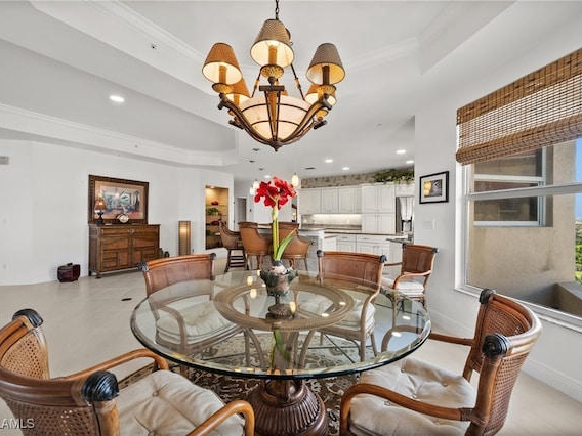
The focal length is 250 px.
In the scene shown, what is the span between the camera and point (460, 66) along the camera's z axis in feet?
7.40

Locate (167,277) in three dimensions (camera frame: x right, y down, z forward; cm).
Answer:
(-101, 49, 209)

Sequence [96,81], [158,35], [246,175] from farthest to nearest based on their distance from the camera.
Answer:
1. [246,175]
2. [96,81]
3. [158,35]

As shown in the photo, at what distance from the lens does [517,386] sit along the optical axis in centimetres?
190

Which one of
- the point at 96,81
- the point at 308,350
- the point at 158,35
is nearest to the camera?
the point at 308,350

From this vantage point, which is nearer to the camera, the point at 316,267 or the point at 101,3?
the point at 101,3

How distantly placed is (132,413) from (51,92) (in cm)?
430

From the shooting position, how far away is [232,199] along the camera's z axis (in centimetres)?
875

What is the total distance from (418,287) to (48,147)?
21.7 feet

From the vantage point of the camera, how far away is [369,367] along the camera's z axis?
1.02 metres

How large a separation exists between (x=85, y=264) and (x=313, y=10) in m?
6.12

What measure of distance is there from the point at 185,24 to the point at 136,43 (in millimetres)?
449

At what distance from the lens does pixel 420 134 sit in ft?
10.6

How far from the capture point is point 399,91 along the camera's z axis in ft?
8.88

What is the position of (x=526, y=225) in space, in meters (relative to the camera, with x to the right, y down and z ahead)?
(2.22, 0.07, 2.39)

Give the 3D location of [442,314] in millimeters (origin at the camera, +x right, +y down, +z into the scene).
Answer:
(1731, 1108, 2908)

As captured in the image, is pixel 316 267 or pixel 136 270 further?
pixel 136 270

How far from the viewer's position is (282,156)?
5.53 m

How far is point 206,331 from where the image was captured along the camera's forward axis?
1.49m

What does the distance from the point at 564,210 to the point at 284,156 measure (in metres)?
4.40

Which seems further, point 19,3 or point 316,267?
point 316,267

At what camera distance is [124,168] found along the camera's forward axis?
19.5ft

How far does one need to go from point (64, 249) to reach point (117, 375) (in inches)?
173
